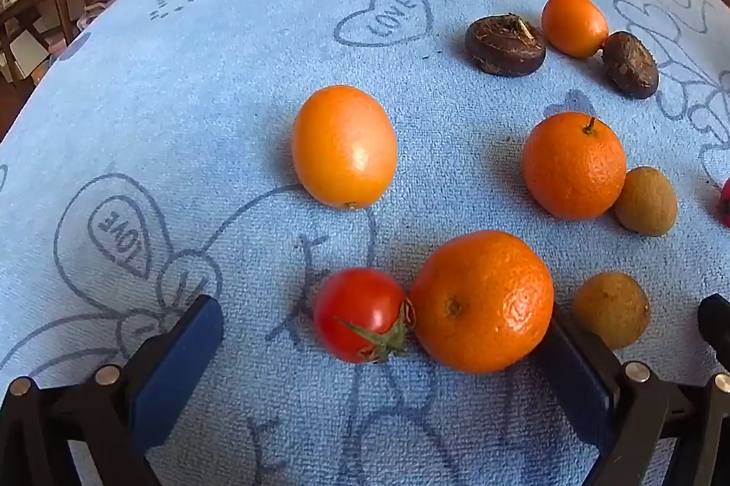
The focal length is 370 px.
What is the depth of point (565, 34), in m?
0.168
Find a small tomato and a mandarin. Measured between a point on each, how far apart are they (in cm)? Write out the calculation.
Small tomato: pixel (359, 315), depth ≈ 8.6 cm
Mandarin: pixel (481, 301), depth ≈ 8.0 cm
Offset across the image ≈ 2.9 cm
Depth offset = 8.6 - 8.0 = 0.6 cm
Total distance = √(offset across the image² + depth offset²) = √(2.9² + 0.6²) = 3.0 cm
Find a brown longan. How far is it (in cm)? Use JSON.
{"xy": [611, 308], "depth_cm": 8.5}
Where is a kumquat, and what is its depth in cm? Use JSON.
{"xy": [344, 146], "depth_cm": 11.1}
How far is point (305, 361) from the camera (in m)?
0.098
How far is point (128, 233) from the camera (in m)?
0.126
